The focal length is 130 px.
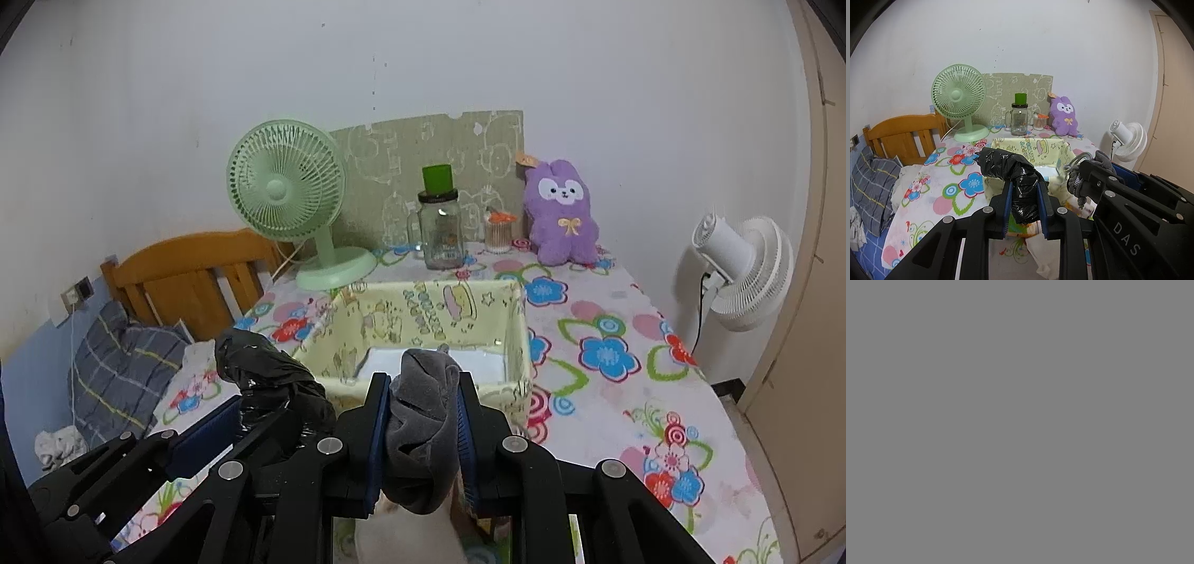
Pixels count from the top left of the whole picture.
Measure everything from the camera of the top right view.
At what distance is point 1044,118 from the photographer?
0.610 metres

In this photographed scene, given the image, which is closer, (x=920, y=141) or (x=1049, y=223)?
(x=1049, y=223)

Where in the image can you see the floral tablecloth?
(947, 172)

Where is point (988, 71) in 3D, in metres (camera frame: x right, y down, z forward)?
(-0.173, -0.392, 0.555)

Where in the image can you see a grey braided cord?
(1075, 183)

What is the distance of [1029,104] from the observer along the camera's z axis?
26.58 inches

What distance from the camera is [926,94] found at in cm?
53.8

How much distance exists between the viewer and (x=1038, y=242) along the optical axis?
182 millimetres

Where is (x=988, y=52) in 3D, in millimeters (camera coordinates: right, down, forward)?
(-171, -476, 503)

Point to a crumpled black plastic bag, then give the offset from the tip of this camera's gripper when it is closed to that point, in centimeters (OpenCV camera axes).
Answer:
[1009,170], offset (-1.2, -1.7, -1.4)

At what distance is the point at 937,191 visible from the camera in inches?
11.37

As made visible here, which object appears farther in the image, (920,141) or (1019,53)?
(920,141)

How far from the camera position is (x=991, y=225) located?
6.6 cm

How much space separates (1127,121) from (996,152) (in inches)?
44.25

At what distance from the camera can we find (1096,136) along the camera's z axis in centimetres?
83.5

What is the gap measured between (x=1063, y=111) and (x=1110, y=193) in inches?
23.61

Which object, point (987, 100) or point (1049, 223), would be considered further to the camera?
point (987, 100)

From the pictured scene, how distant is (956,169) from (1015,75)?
51.3 cm

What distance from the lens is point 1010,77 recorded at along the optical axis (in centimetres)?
58.7

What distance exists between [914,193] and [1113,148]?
99.7 centimetres
